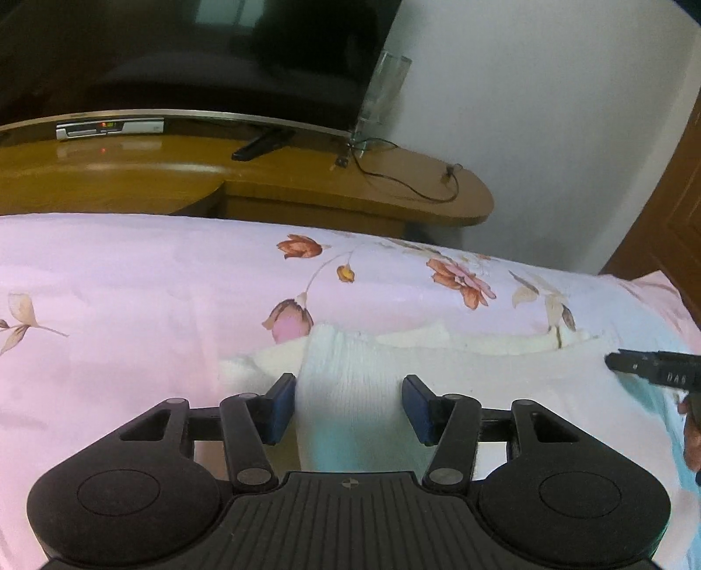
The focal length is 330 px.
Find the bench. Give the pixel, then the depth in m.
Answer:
(307, 176), 0.548 m

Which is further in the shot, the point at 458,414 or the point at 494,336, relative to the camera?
the point at 494,336

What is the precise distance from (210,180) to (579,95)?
1247mm

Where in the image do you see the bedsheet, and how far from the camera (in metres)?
(132,281), 0.168 metres

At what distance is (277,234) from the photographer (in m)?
0.25

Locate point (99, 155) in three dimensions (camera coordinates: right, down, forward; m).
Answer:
(-0.460, -0.266, 0.425)

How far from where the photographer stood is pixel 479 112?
2.768ft

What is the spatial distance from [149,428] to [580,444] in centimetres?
11.6

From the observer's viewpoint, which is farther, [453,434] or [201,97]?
[201,97]

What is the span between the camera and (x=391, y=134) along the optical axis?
87.0cm

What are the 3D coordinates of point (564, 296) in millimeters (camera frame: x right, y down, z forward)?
(261, -5, 337)

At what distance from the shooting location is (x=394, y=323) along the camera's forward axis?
213mm

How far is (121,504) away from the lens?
0.04 meters

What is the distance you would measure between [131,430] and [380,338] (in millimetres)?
150

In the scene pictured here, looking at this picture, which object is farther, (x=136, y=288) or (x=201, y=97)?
(x=201, y=97)

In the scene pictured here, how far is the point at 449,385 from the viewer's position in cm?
18.4

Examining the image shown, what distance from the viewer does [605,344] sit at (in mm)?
295

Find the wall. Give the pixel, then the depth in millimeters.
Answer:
(548, 110), 843 millimeters

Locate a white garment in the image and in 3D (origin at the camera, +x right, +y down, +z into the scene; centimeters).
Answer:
(359, 373), at (0.5, 3.7, 16.6)

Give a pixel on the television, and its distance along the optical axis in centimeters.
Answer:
(197, 53), 41.5 centimeters

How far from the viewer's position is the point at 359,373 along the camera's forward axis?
16.6 cm

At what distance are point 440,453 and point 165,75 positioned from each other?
2.227 ft
